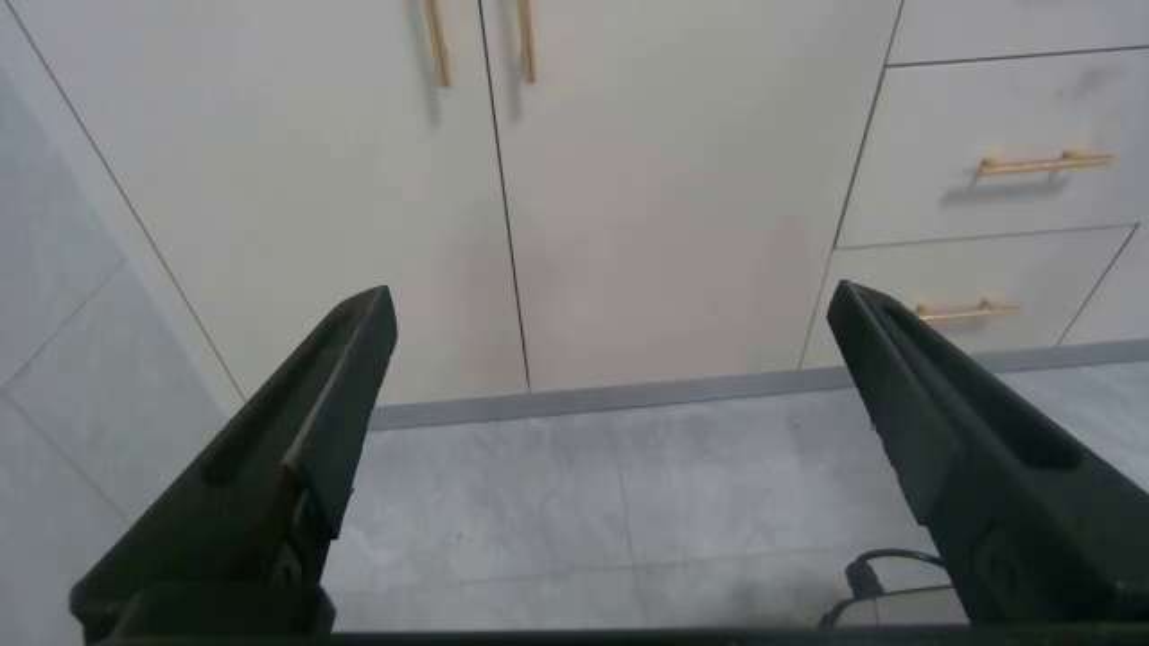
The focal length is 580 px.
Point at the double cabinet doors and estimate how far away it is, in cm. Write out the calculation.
Pixel: (684, 162)
Opposite edges: (130, 201), (842, 201)
Size in the image = 842 - 130 = 712 px
Actual size ≈ 81.1 cm
Distance = focal length × actual size / size in the image = 580 × 81.1 / 712 = 66.1 cm
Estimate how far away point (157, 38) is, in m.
0.523
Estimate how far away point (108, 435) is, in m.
0.604
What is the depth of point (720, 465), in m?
0.890
